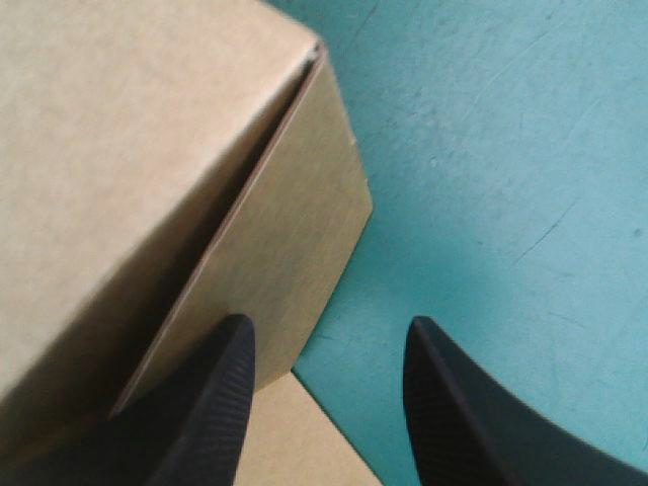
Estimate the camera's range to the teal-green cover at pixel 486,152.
roughly 0.261 m

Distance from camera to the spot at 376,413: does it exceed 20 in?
nope

